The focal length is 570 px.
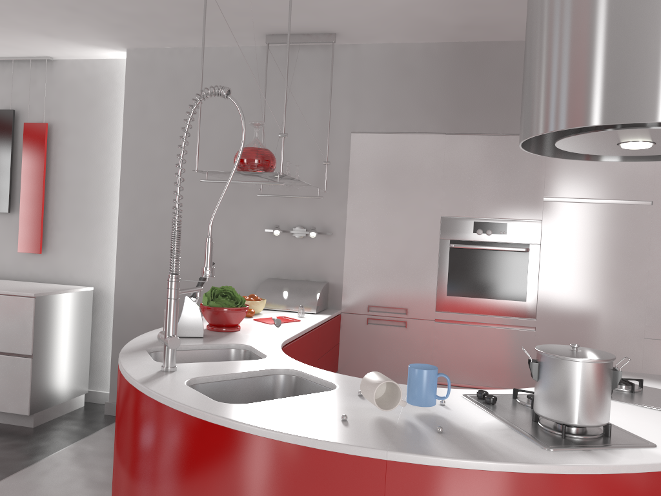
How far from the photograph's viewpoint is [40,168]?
4376 mm

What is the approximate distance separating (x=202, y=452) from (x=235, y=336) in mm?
1097

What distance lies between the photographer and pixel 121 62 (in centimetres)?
429

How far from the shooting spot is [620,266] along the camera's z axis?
11.0ft

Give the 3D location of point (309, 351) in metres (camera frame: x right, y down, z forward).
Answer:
(-0.11, 0.53, 2.95)

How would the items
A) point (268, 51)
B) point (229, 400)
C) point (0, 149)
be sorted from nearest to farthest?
point (229, 400) → point (268, 51) → point (0, 149)

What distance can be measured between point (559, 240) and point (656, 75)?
2.19 metres

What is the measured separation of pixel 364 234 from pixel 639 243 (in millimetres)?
1618

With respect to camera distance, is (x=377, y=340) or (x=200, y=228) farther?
(x=200, y=228)

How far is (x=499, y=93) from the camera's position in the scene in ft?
11.5

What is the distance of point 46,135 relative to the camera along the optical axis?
4.37 metres

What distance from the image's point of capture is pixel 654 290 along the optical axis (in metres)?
3.31

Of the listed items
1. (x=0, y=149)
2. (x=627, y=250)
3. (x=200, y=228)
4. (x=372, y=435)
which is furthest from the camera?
(x=0, y=149)

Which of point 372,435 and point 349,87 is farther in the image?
point 349,87

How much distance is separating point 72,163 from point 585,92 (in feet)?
12.9

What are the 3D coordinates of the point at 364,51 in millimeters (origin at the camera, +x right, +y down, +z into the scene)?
(218, -1263, 3678)

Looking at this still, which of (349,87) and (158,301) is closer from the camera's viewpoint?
(349,87)

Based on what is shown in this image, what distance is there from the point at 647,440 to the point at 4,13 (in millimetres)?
3968

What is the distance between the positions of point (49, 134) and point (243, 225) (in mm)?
1840

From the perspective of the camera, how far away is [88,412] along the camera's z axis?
4101 millimetres

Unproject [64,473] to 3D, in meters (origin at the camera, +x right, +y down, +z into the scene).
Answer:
(-1.43, 1.21, 3.07)

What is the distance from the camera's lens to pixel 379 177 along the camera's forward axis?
12.0 ft

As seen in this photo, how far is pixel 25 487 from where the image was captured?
9.47 ft
